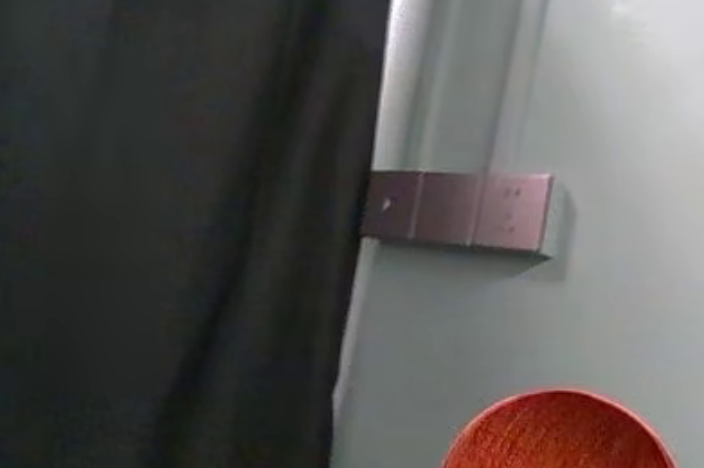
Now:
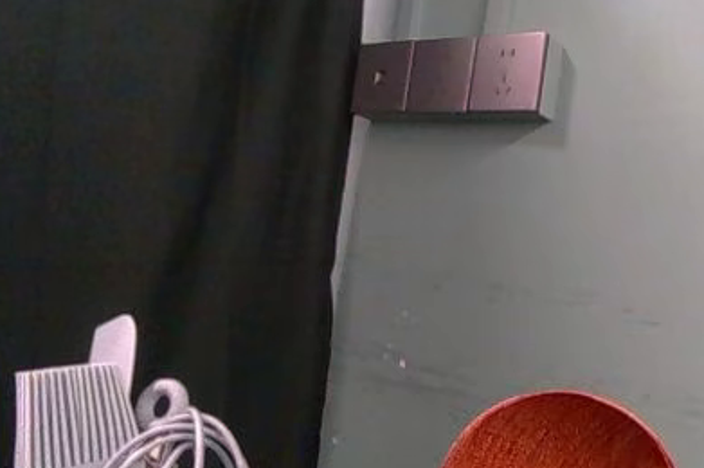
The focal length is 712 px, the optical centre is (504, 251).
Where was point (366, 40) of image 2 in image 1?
[377, 167]
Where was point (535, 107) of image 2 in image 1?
[537, 246]
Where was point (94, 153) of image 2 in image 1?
[113, 280]
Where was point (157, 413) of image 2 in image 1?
out of view
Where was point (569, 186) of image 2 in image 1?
[568, 322]
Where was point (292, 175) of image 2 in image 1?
[301, 294]
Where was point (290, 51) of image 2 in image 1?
[305, 177]
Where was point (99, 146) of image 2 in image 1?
[119, 273]
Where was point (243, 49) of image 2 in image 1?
[261, 176]
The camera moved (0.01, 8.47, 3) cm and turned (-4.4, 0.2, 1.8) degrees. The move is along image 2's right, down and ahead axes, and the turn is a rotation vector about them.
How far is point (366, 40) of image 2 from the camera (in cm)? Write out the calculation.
In image 1: (377, 167)
Lens distortion: small
Without the rotation = (377, 167) rotated by (4.4, -0.2, -1.8) degrees = (369, 115)
Shift in y = 115 − 40 = 75 px
Pixels from centre = 115 − 251 = -136 px
Depth = (focal length × move down − pixels from centre × move ahead) / shift = (712 × 8.47 − (-136) × 3) / 75 = (6030.64 − (-408)) / 75 = 6438.64 / 75 = 85.8 cm
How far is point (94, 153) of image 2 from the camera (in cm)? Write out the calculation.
In image 1: (113, 280)
Lens distortion: small
Without the rotation = (113, 280) rotated by (4.4, -0.2, -1.8) degrees = (110, 238)
Shift in y = 238 − 153 = 85 px
Pixels from centre = 238 − 251 = -13 px
Depth = (focal length × move down − pixels from centre × move ahead) / shift = (712 × 8.47 − (-13) × 3) / 85 = (6030.64 − (-39)) / 85 = 6069.64 / 85 = 71.4 cm
